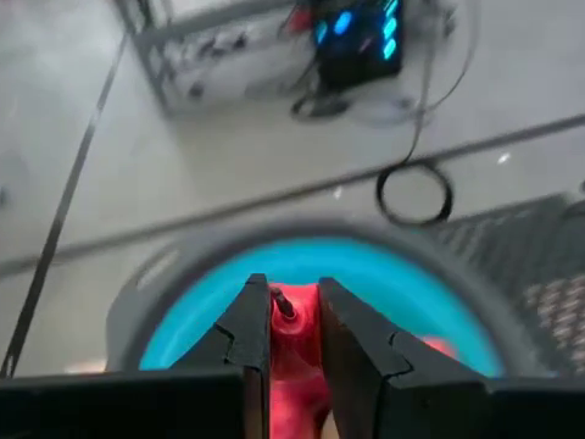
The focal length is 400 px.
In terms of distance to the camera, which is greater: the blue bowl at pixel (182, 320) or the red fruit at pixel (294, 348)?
I'd go with the blue bowl.
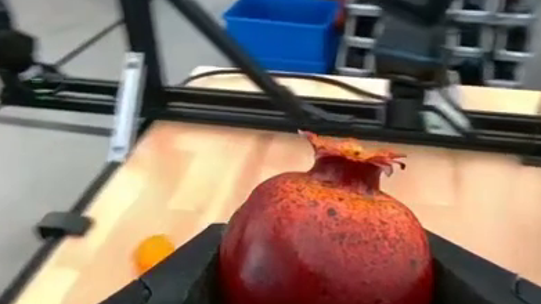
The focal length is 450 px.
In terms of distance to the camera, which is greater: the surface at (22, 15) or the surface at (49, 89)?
I'd go with the surface at (22, 15).
